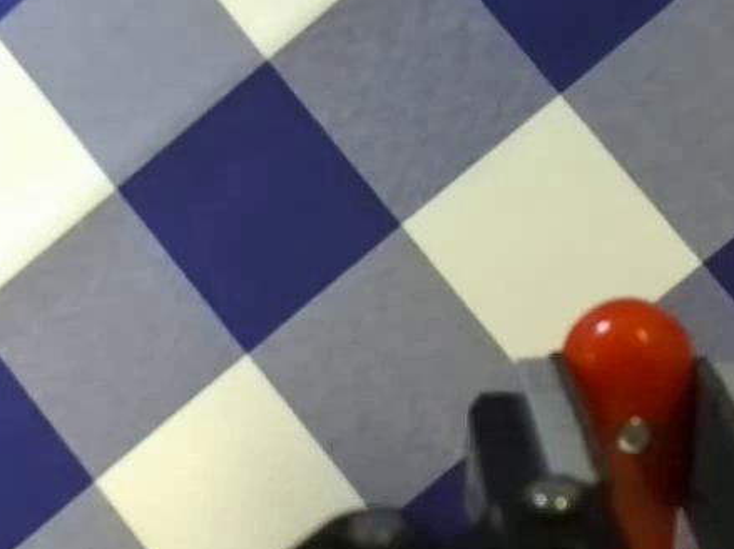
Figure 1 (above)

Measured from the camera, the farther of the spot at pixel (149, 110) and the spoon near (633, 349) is the spot at pixel (149, 110).
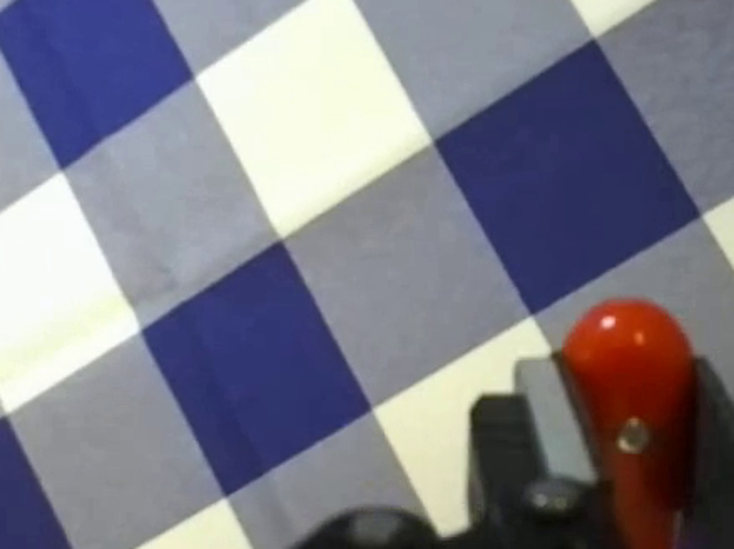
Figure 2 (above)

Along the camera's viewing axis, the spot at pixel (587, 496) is 0.130 m out.
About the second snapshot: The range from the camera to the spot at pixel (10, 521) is 0.296 m.
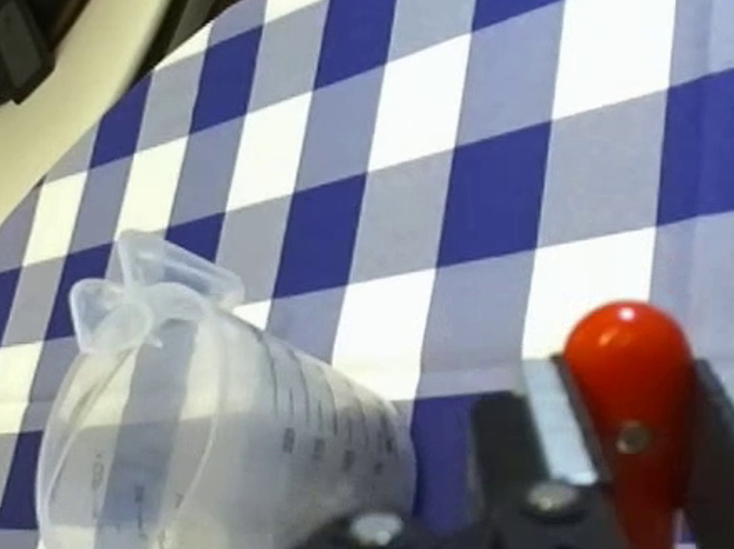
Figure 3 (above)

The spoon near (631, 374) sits 0.166 m from the camera.
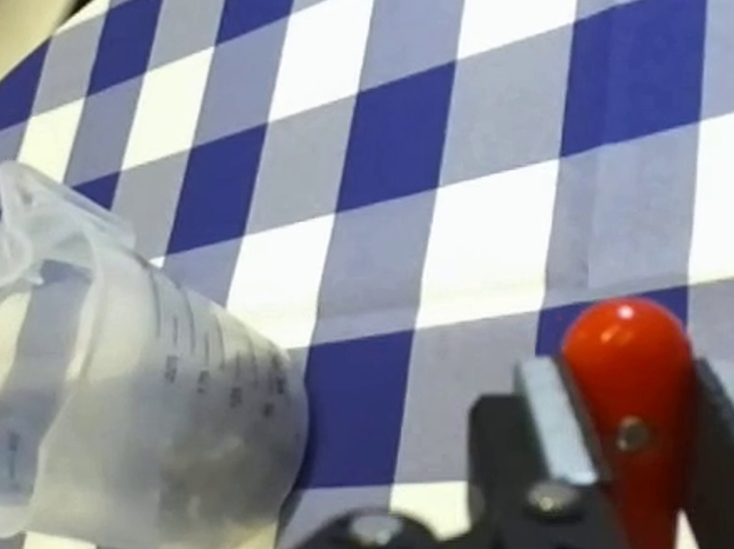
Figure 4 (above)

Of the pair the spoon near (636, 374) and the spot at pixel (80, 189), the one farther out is the spot at pixel (80, 189).
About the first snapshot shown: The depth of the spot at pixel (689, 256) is 0.242 m.
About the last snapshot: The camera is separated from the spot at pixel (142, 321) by 0.296 m.
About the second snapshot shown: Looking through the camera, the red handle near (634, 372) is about 0.166 m away.
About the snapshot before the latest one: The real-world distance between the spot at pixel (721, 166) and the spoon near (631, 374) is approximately 0.176 m.
